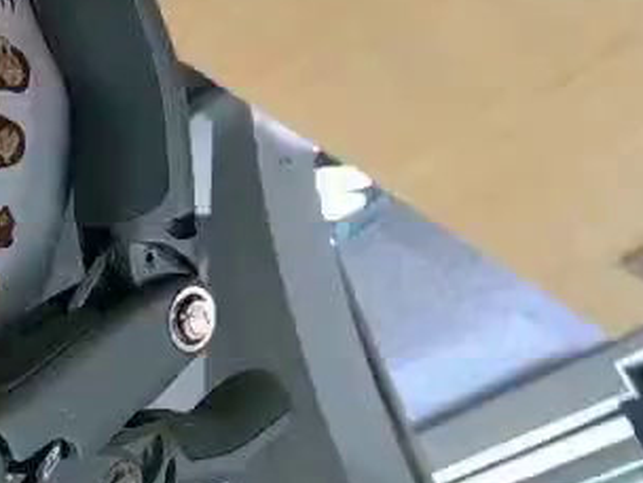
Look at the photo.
Find the depth of the surface at column 527, row 259.
46.2 centimetres
Depth ordering question: the surface at column 536, row 147 in front of the surface at column 599, row 467 relative to the camera? Yes or no?
yes
Of the surface at column 631, row 282 and the surface at column 597, row 170, which lies nearer to the camera?
the surface at column 597, row 170
camera distance: the surface at column 576, row 181 less than the surface at column 445, row 136? Yes or no?
no
how far away is the surface at column 536, row 147 from the surface at column 527, row 259
10.9 centimetres
What distance separates the surface at column 631, row 282 from the surface at column 576, row 181?
14.2 centimetres
